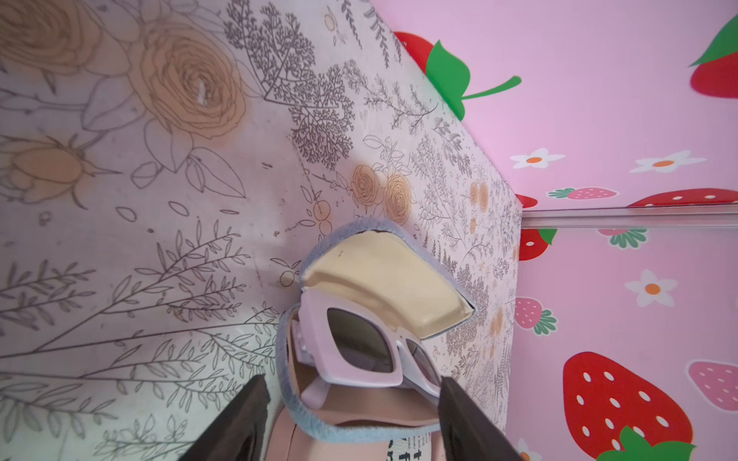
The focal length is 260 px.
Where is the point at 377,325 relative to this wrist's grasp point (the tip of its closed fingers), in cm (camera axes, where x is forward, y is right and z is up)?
(4.4, 0.9, 0.6)

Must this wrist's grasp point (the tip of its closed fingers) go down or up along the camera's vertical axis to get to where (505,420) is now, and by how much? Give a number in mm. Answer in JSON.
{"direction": "down", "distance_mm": 294}

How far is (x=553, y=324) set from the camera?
0.549 m

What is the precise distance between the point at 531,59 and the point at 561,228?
18.97 inches

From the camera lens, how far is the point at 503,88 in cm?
24.2

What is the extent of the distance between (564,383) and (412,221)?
0.555m

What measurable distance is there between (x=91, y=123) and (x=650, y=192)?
0.644m

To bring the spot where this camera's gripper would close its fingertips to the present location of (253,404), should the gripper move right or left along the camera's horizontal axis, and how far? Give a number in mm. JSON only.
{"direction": "left", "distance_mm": 33}

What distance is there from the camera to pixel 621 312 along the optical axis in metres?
0.488

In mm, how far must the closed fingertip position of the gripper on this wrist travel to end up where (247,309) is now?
62

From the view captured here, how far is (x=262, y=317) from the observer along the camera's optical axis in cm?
12.6

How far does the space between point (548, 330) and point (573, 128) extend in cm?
43.3

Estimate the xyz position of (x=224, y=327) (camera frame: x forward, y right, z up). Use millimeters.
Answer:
(113, -60, -37)

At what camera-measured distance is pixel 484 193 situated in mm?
367

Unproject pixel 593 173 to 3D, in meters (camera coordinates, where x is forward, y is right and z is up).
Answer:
(0.379, 0.342, 0.089)

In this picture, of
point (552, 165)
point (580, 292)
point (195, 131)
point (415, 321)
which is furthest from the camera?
point (580, 292)

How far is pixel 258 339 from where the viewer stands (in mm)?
125

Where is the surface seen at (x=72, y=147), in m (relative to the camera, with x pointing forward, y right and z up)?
(0.079, -0.089, 0.026)

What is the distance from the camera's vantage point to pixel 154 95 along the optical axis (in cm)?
9.3

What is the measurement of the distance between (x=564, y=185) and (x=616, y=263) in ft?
0.716

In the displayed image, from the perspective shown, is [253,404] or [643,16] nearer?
[253,404]

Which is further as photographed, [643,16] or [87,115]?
[643,16]

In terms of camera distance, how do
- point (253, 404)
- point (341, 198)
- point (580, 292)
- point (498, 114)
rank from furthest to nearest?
point (580, 292), point (498, 114), point (341, 198), point (253, 404)

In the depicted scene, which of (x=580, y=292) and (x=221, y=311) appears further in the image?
(x=580, y=292)

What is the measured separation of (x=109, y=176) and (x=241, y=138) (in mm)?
48

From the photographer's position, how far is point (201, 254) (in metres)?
0.106

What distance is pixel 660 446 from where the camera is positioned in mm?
429
